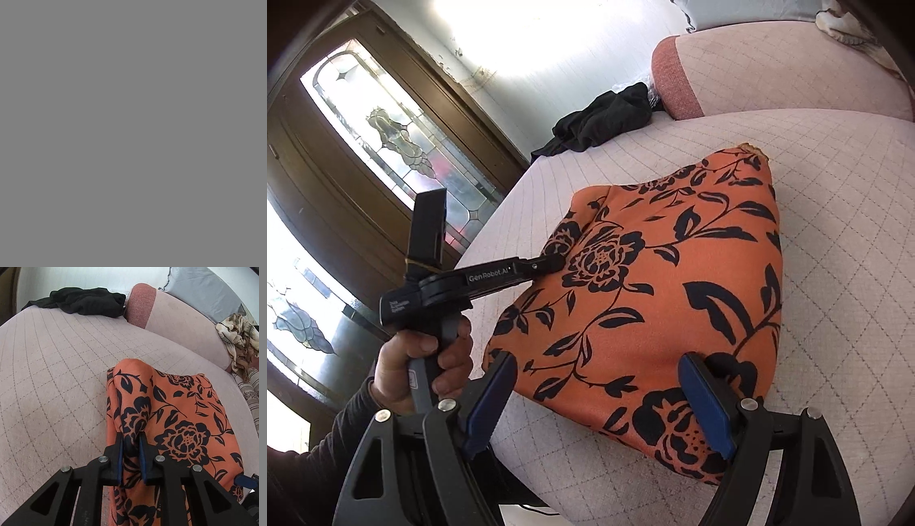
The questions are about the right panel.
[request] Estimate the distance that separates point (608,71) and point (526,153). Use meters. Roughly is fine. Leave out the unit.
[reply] 0.63
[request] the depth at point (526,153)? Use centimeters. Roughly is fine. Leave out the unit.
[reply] 112
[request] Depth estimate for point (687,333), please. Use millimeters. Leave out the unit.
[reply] 116
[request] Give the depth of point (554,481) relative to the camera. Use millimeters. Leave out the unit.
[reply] 151
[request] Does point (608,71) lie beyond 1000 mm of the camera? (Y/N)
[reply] N
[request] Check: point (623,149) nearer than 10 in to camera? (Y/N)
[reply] N
